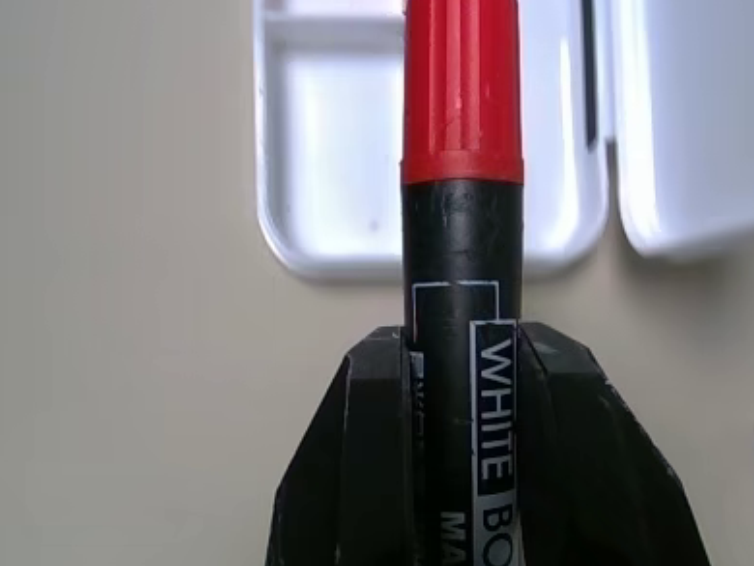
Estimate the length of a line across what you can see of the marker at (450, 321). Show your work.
Actual size ≈ 1.6 cm
Edge pixels: (406, 321), (517, 321)
Size in the image = 517 − 406 = 111 px
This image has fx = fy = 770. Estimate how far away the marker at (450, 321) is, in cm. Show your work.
Distance from the camera = focal length × actual size ÷ size in the image = 770 × 1.6 ÷ 111 = 11.1 cm
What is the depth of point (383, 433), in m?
0.09
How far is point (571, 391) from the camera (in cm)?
9.7
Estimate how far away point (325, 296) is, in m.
0.20
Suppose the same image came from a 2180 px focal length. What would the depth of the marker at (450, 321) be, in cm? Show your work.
Distance from the camera = focal length × actual size ÷ size in the image = 2180 × 1.6 ÷ 111 = 31.4 cm
